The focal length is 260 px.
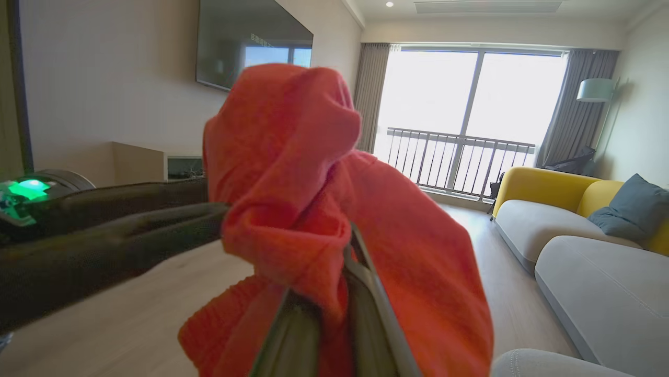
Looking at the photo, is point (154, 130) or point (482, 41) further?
point (482, 41)

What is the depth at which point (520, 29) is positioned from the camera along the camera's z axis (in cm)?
283.7

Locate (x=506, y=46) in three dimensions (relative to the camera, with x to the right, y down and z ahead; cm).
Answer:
(199.9, -164.8, 297.7)

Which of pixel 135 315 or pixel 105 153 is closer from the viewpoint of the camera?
pixel 135 315

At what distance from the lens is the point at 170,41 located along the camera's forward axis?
1404 mm

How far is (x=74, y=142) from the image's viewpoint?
44.55 inches

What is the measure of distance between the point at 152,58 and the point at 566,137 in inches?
149.61

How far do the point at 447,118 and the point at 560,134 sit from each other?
1.22 meters

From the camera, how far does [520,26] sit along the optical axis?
2833 millimetres

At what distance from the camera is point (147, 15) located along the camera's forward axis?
127.7 centimetres

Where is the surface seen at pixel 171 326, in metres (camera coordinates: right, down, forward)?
(-0.533, 0.453, 0.840)

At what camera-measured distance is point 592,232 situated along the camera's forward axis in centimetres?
141.6

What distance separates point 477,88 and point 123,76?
3543 mm

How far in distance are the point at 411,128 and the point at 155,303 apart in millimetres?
3443

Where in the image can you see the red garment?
(292, 209)

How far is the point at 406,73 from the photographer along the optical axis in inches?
140.62

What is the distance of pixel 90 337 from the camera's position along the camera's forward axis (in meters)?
0.75

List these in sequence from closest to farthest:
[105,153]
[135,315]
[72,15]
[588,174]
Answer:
[135,315]
[72,15]
[105,153]
[588,174]
